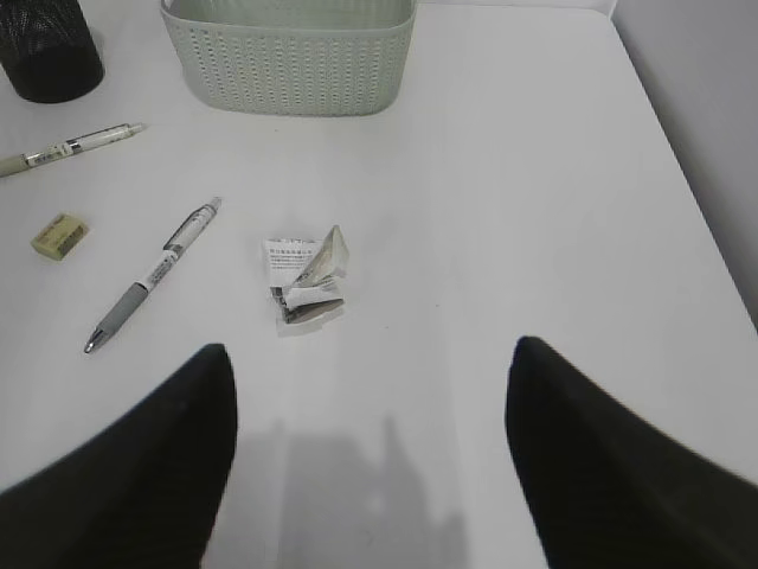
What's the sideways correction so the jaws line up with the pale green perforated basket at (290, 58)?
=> 61 millimetres to the left.
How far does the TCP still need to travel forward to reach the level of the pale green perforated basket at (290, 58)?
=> 395 millimetres.
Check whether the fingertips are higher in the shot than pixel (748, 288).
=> No.
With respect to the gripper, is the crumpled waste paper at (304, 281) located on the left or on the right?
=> Left.
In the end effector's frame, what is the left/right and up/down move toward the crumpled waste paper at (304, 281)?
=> 43 millimetres to the left, then 100 millimetres down.
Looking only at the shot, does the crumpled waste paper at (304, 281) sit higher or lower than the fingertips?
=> Higher.
